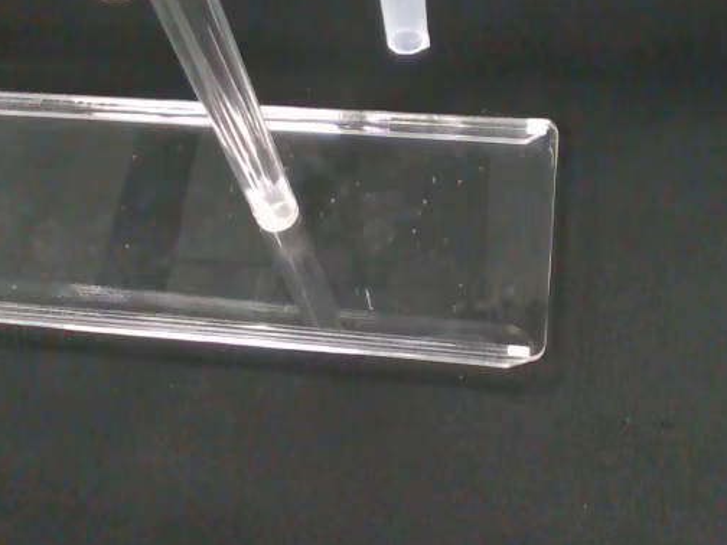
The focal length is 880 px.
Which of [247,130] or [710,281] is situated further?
[710,281]

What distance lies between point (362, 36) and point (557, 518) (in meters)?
0.20

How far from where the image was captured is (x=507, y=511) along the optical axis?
0.868 feet

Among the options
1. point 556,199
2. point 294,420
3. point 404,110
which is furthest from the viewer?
point 404,110

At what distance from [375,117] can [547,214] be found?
76 millimetres

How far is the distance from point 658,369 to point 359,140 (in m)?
0.13

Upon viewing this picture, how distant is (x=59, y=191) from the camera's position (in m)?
0.33

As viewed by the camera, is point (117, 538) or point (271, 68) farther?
point (271, 68)

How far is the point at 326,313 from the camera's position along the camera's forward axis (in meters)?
0.30

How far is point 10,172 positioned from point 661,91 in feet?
0.81

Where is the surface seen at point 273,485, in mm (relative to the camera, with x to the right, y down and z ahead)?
(-28, 66, 277)

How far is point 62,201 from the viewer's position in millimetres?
332

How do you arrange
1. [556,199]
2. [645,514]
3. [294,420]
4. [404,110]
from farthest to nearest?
[404,110]
[556,199]
[294,420]
[645,514]

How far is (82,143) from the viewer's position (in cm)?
34.3

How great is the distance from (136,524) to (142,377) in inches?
1.88

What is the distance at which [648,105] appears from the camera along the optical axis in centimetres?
32.4

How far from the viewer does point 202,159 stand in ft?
1.09

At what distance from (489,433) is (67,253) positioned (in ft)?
0.54

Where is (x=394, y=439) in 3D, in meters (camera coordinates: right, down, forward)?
(0.010, 0.052, 0.278)

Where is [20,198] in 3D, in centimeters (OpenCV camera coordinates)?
(-12.8, -2.8, 33.5)

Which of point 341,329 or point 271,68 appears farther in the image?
point 271,68

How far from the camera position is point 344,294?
301 millimetres

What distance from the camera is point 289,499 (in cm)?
27.4
